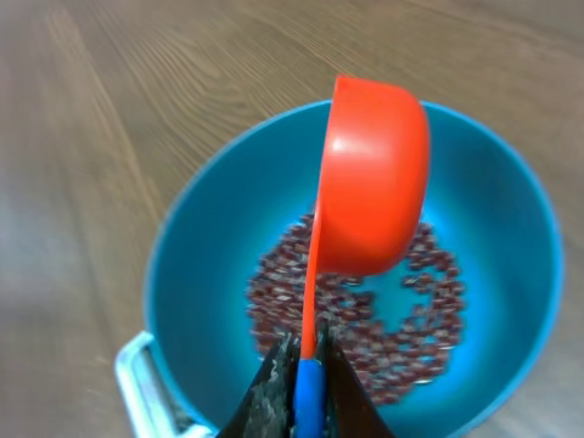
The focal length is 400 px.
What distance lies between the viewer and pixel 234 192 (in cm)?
21.9

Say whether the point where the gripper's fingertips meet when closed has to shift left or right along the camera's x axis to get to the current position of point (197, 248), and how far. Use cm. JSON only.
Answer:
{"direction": "left", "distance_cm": 5.4}

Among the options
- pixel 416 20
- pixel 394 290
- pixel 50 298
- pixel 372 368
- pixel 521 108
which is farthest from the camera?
pixel 416 20

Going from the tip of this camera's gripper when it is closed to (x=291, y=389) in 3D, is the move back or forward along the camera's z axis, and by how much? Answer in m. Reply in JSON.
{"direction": "back", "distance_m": 0.024}

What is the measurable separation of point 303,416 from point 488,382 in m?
0.102

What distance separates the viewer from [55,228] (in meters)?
0.376

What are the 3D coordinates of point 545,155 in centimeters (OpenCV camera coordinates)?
(18.2, -4.6, 27.0)

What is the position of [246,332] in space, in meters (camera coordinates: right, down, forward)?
(-0.023, 0.059, 0.209)

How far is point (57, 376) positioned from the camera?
285 mm

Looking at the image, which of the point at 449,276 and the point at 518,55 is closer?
the point at 449,276

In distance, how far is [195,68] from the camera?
468mm

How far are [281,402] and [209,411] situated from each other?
3.62 inches

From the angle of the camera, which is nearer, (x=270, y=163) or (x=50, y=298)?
(x=270, y=163)

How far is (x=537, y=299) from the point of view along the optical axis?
0.436 feet

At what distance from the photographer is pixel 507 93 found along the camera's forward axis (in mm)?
313

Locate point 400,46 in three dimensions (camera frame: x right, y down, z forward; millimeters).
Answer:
(109, -172, 385)

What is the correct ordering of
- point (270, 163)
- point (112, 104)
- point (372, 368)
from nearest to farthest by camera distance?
point (372, 368), point (270, 163), point (112, 104)

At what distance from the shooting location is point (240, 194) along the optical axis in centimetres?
22.2

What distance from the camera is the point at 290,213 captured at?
242 mm

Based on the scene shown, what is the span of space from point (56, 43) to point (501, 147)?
682 millimetres

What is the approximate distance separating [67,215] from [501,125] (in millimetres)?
387

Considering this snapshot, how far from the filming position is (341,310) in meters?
0.203

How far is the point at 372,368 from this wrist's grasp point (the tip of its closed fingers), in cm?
9.8

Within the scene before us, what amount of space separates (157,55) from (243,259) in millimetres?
395

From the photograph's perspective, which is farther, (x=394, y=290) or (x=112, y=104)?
(x=112, y=104)

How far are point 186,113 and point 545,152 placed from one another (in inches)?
13.13

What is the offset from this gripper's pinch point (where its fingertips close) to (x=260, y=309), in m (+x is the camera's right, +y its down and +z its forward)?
(-0.022, 0.014, 0.119)
